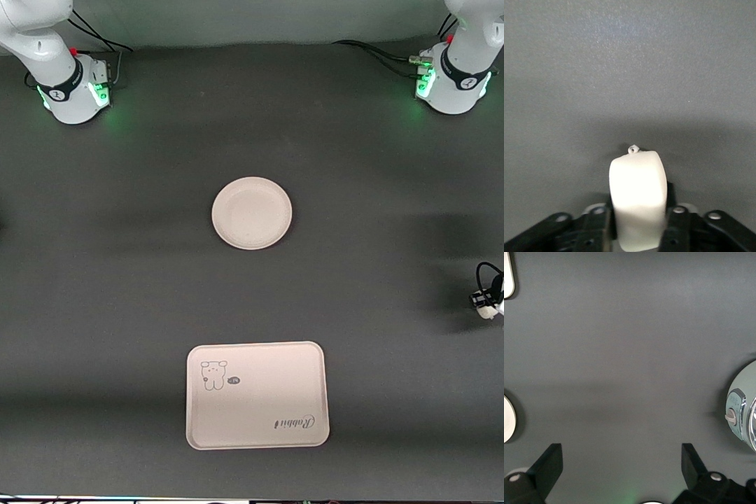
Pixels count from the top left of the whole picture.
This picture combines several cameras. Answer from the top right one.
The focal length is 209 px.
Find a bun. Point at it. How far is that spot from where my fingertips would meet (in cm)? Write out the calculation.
Where the fingertips would meet: at (644, 204), depth ≈ 16.4 cm
Bun: at (636, 201), depth ≈ 11.9 cm
Ahead = object depth − fingertip depth = 11.9 − 16.4 = -4.5 cm
Right of the fingertips ≈ -0.2 cm
Down from the fingertips ≈ -1.8 cm
Total distance = √(ahead² + right² + down²) = √((-4.5)² + (-0.2)² + (-1.8)²) = 4.9 cm
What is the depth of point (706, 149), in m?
0.15
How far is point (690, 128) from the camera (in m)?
0.15
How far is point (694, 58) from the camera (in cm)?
14.2
